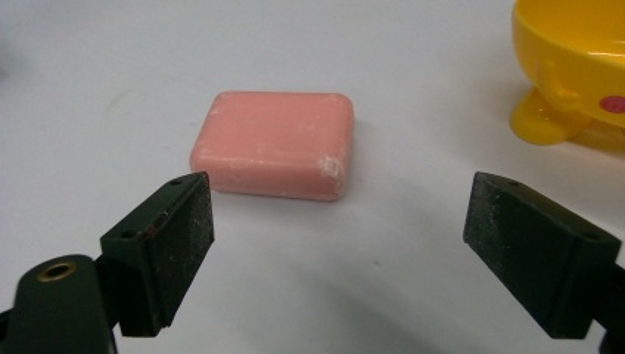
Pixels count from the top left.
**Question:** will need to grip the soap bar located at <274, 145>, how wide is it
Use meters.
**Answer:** ~0.054 m

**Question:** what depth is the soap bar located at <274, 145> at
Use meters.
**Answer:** ~0.149 m

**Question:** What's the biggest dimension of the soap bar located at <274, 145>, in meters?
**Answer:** ~0.076 m

